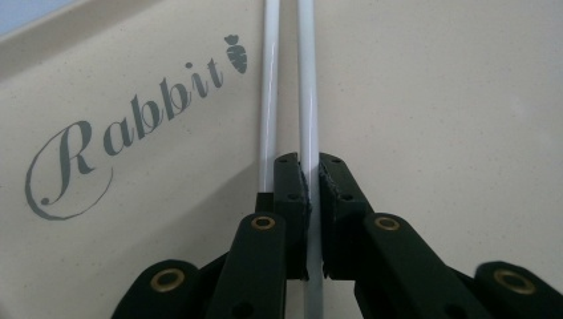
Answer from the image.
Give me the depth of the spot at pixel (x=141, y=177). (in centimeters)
11.1
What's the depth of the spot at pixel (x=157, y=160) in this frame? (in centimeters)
11.4
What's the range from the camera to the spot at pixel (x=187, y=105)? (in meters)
0.122
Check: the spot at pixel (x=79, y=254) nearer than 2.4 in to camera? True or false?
false
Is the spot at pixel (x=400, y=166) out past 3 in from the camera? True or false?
true
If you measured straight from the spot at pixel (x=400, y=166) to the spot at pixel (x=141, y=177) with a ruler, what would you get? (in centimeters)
10.8
